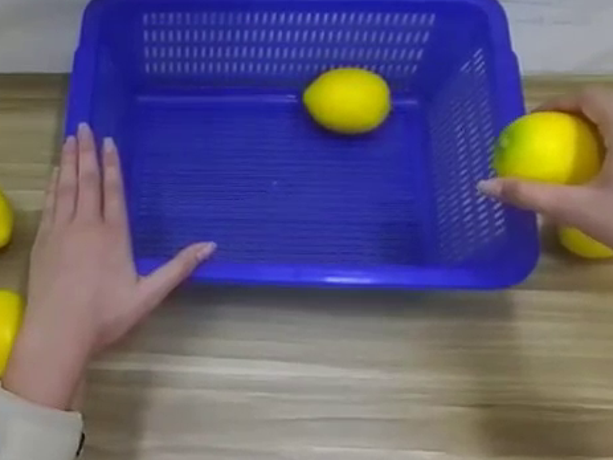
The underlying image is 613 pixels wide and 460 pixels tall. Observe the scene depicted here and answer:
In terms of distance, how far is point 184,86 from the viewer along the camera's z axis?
2.223 feet

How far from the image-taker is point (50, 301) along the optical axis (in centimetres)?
42.9

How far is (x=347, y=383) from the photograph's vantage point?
0.58 m

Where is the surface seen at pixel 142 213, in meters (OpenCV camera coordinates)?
(-0.149, -0.017, 0.622)

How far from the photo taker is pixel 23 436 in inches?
15.09

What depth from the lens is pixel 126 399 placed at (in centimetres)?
54.5

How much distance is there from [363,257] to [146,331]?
0.652ft

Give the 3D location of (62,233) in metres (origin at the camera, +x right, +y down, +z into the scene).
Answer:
(-0.170, 0.001, 0.468)

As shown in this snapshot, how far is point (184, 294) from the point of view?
0.59m

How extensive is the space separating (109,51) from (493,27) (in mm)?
314

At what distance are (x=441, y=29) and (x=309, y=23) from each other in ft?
0.36

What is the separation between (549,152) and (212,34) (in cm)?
31.5

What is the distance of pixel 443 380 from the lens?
601 millimetres

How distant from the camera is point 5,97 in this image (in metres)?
0.68

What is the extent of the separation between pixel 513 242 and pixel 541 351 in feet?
0.42

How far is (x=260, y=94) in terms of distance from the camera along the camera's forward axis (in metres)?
0.69

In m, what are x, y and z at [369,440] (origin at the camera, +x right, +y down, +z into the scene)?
(0.050, 0.168, 0.568)
